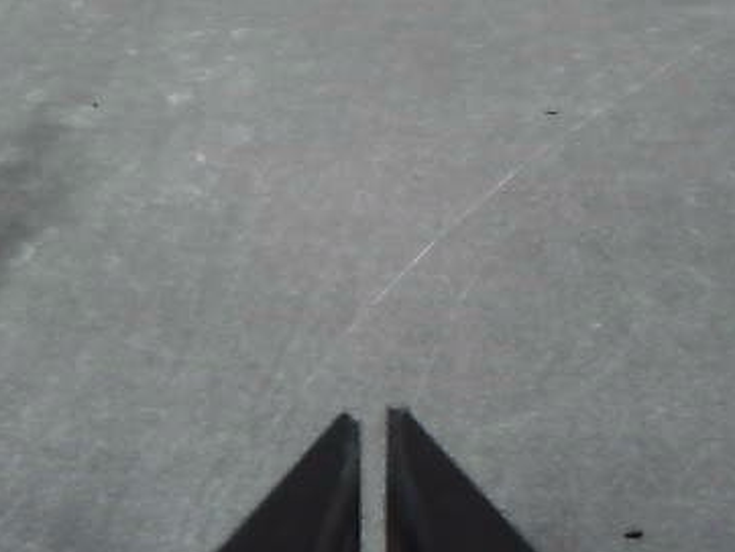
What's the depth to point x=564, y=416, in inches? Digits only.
11.1

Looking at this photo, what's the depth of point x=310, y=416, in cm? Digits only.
28.4

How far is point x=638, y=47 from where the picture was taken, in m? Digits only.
0.496

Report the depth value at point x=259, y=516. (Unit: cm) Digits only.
9.4

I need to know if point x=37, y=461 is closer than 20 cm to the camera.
no

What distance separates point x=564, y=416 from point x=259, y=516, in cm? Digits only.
20.2

